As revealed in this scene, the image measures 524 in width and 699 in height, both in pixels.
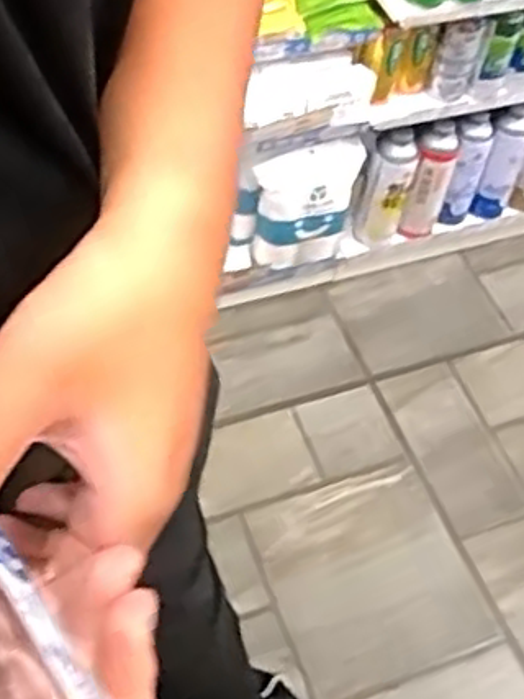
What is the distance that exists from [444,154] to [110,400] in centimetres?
138.6

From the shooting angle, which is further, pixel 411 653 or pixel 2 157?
pixel 411 653

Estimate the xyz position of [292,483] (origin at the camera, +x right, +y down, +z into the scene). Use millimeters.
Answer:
(47, 203, 1541)

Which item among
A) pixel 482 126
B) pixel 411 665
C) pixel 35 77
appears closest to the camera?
pixel 35 77

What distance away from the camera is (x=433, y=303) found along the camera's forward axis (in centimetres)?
176.9

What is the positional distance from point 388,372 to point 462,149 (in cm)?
40.8

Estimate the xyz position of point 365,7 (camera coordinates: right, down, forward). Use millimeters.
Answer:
(154, -499, 1310)

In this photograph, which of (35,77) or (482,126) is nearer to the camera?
(35,77)

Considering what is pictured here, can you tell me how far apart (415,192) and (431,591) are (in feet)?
2.129

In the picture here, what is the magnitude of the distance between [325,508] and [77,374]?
127.5cm

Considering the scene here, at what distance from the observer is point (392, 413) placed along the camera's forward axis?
163.4cm

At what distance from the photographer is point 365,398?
1636 millimetres

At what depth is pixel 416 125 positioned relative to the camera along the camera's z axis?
153.8 cm

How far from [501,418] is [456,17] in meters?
0.690

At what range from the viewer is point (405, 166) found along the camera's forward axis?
1.595 metres

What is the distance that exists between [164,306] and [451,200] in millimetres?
1453

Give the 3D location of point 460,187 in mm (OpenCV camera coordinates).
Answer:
(360, -294, 1675)

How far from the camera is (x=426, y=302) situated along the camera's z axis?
5.801 ft

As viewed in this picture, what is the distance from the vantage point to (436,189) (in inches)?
64.84

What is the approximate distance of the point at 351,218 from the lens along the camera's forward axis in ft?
5.419

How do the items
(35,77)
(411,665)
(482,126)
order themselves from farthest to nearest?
(482,126) → (411,665) → (35,77)

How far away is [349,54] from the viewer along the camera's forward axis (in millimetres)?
1394
